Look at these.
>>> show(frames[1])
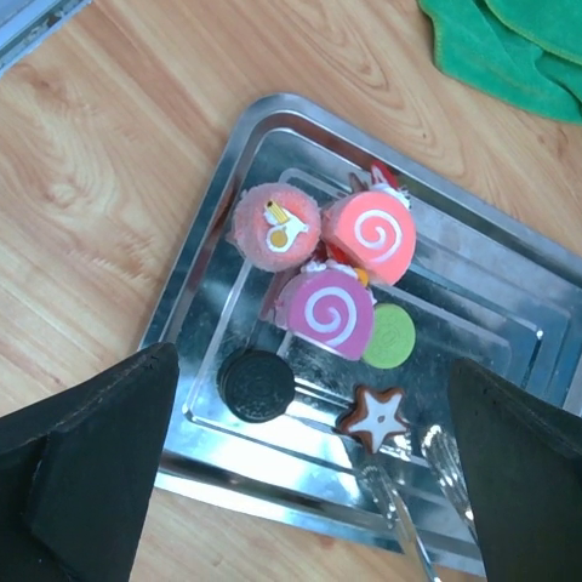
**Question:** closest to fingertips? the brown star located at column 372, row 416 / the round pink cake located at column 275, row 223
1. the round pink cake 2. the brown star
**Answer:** 1.

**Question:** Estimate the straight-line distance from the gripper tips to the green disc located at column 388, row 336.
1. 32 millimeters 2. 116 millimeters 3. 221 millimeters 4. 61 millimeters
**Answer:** 3.

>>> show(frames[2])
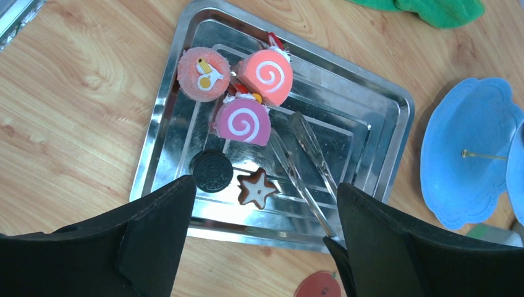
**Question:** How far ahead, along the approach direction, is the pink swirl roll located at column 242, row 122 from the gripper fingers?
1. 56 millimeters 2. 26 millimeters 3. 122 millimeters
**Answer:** 3.

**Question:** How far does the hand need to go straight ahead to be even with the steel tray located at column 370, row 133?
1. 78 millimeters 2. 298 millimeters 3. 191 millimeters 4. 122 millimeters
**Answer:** 3.

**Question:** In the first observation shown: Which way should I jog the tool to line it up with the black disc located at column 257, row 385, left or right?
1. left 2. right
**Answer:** 1.

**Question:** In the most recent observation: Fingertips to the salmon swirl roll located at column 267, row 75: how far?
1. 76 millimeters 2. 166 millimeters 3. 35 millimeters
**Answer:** 2.

